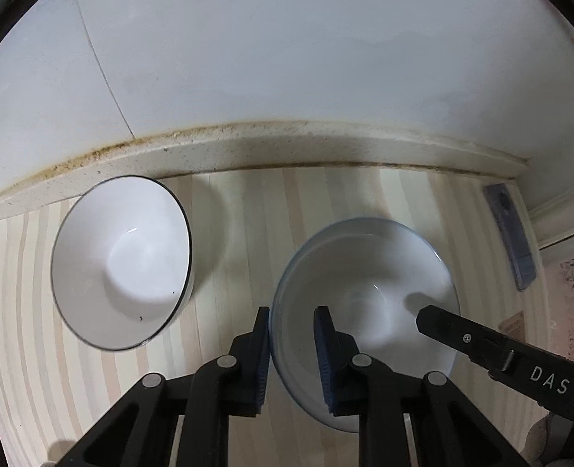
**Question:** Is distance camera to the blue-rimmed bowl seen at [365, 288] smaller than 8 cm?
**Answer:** No.

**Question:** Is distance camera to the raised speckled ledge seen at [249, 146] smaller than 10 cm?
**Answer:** No.

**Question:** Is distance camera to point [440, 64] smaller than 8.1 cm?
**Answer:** No.

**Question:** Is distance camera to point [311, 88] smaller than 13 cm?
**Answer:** No.

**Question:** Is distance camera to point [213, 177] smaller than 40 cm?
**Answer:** Yes.

